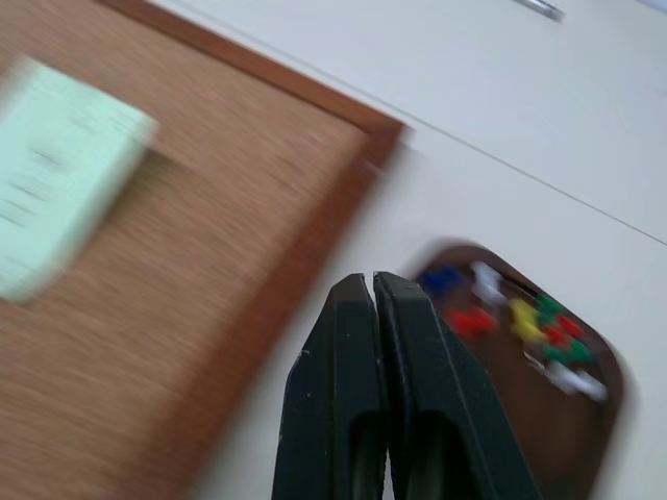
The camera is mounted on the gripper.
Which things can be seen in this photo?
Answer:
A framed cork board, a pale green note, a brown tray of colourful push pins, and black gripper fingers on a white surface.
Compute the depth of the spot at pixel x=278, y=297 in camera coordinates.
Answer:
0.141 meters
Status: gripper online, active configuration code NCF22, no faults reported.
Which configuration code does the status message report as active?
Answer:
NCF22
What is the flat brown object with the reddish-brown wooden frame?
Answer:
It is a cork board.
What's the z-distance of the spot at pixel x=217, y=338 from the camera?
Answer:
0.128 meters
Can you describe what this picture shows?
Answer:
A black gripper hovers over a white surface, with a wood-framed cork board holding a pale note on the left and a dark dish of colourful pins on the right.
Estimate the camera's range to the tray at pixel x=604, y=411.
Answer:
0.147 meters
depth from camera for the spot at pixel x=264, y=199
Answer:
0.164 meters
